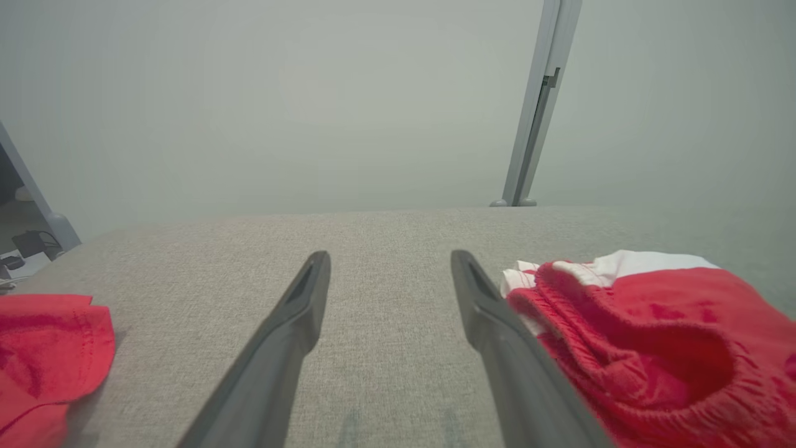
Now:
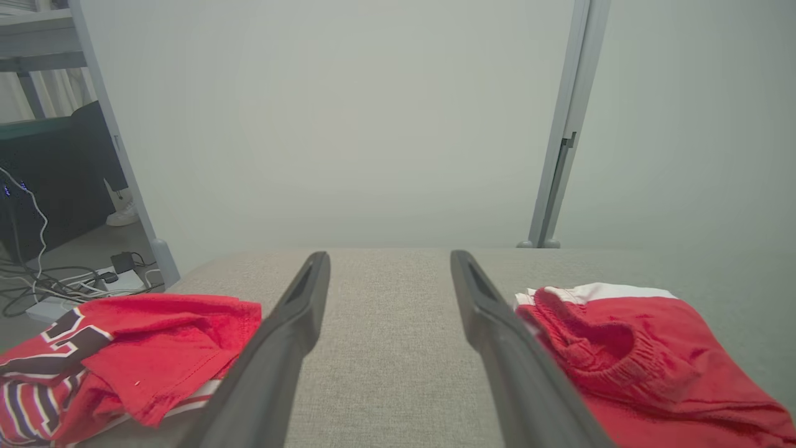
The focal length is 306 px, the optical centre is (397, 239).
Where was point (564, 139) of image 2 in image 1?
[546, 77]
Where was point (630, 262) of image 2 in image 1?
[633, 220]
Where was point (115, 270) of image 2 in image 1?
[21, 253]
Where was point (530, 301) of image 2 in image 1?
[526, 282]
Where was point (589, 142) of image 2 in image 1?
[574, 80]
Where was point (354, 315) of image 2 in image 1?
[267, 314]
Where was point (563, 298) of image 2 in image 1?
[585, 281]
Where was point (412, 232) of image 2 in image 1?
[370, 193]
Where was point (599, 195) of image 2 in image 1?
[581, 145]
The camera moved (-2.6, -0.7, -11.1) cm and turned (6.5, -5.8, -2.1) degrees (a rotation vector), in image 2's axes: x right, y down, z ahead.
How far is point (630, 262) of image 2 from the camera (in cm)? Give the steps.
Match in image 1: (633, 220)
Lens distortion: small
Without the rotation = (633, 220) rotated by (-6.5, 5.8, 2.1) degrees = (687, 265)
Disparity in x = 687 - 630 = 57 px
Pixels from centre = 687 - 397 = 290 px
Depth = (focal length · move right - pixels from centre · move ahead) / disparity = (306 · (-2.6) - 290 · (-11.1)) / 57 = (-795.6 - (-3219)) / 57 = 2423.4 / 57 = 42.5 cm
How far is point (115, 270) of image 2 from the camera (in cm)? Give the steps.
Match in image 1: (21, 253)
Lens distortion: too large to triangulate
Depth ≈ 105.6 cm
